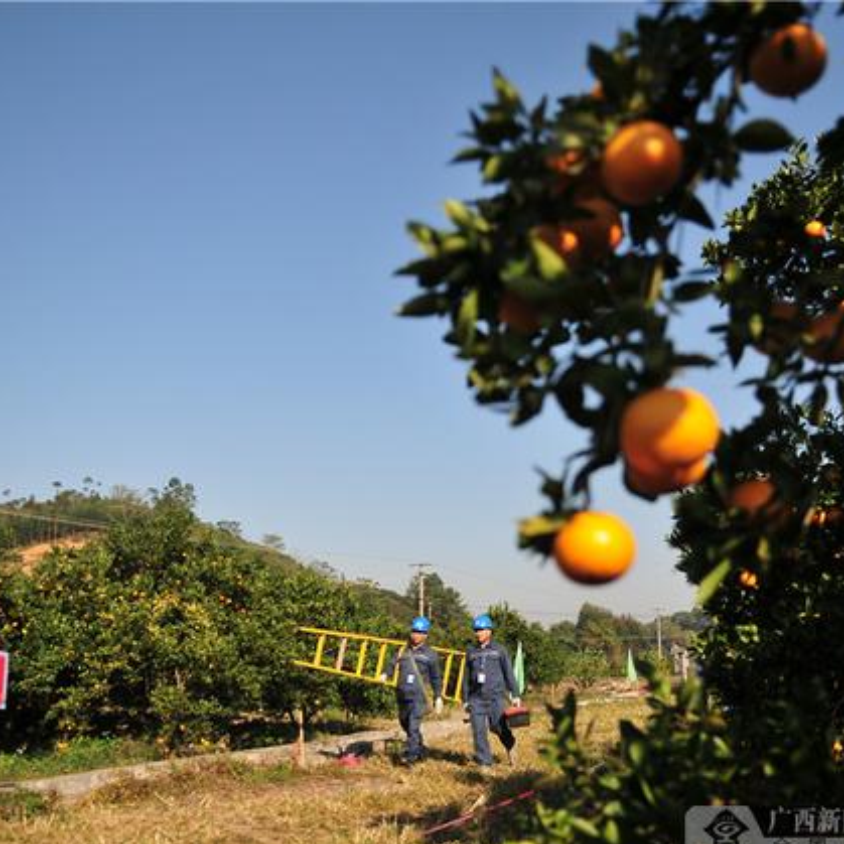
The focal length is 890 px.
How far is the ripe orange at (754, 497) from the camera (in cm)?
195.1
